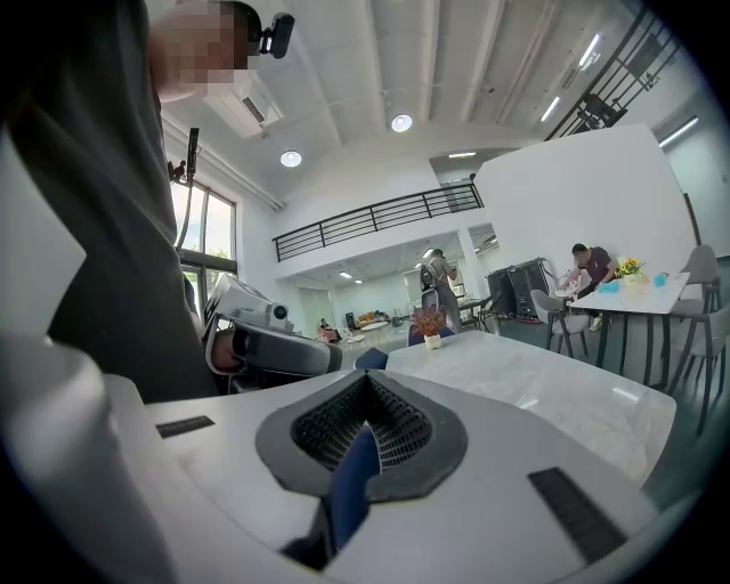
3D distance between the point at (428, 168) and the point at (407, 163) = 0.6 m.
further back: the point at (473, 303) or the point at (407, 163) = The point at (407, 163).
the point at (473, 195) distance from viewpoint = 4.2 m.
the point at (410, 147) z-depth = 4.5 m.
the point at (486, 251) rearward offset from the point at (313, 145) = 0.8 m.
